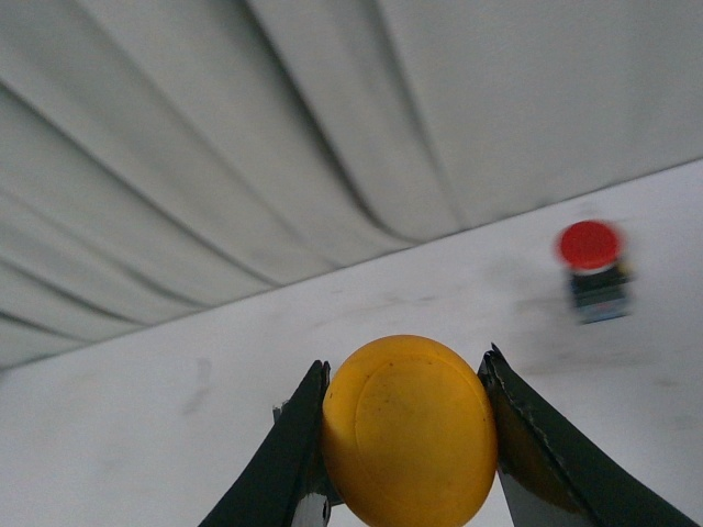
need distance the surface at (x=524, y=472) to the surface at (x=238, y=288)
In metres, please.
~0.465 m

What's the z-distance of the surface at (x=347, y=258) from the camera in metres?
~0.457 m

what depth is the surface at (x=524, y=472) at
In metres, please.
~0.079 m

